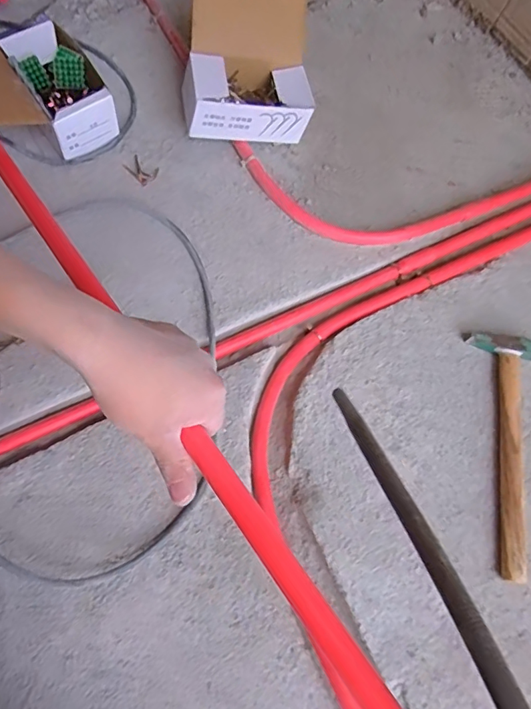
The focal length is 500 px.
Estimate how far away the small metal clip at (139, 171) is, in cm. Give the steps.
Endpoints: (133, 156), (156, 178)
True span ≈ 4.9 cm
Apparent span = sqrt((156 - 133)^2 + (178 - 156)^2) = 32 px
Distance from the camera = focal length * true span / apparent span = 500 * 4.9 / 32 = 76.6 cm
